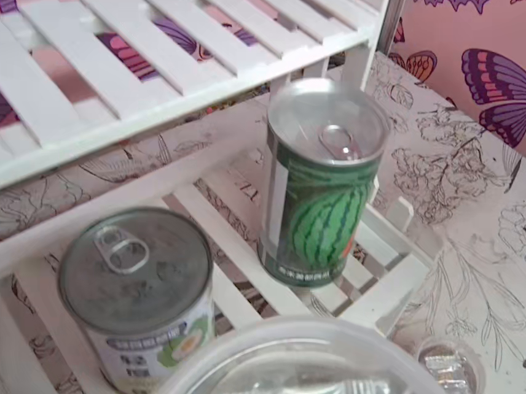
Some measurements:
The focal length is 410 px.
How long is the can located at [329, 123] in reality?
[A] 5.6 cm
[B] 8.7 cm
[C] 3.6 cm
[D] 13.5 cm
[D]
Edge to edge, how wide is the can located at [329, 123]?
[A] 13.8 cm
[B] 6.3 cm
[B]
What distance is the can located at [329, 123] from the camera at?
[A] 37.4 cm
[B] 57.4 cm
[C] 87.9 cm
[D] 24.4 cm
[D]
